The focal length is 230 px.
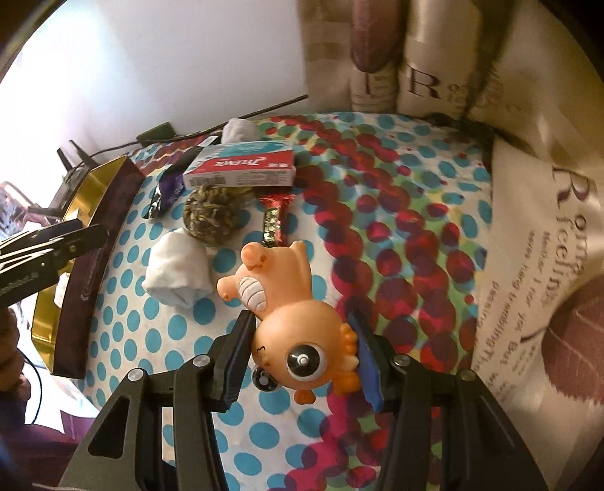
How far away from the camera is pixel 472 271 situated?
0.161 meters

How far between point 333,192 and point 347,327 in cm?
15.0

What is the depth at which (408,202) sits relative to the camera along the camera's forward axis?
19.8cm

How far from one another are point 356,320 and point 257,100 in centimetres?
32.5

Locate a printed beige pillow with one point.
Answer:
(536, 242)

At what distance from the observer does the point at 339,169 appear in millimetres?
219

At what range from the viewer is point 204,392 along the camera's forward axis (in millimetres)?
60

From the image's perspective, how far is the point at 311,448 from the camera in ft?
0.417

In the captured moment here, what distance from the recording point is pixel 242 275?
0.357 ft

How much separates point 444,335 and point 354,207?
133mm

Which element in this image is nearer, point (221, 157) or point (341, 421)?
point (341, 421)

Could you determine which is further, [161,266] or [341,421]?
[161,266]

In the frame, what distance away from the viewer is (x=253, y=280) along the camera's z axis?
104mm

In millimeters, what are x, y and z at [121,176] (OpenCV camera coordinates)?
(-261, -116, 248)

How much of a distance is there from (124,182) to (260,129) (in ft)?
0.709

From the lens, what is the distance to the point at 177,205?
0.252m

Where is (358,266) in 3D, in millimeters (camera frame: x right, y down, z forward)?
(45, 8, 180)

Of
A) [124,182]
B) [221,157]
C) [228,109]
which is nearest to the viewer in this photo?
[221,157]
